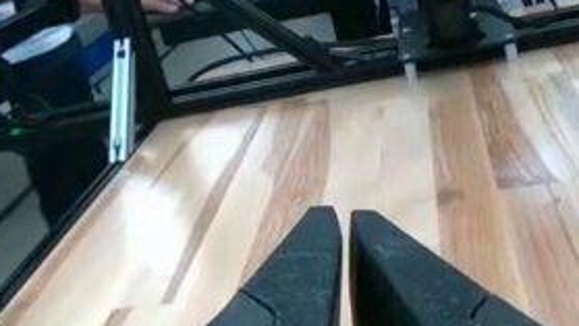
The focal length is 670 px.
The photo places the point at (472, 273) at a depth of 40.1 centimeters.
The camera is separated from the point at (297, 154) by 62.3 centimeters.
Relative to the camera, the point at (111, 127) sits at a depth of 75.1 centimeters.
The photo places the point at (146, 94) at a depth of 80.7 centimeters.
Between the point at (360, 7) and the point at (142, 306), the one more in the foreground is the point at (142, 306).
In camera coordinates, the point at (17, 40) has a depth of 86.7 centimeters.
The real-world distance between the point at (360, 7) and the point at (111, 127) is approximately 51.1 centimeters.
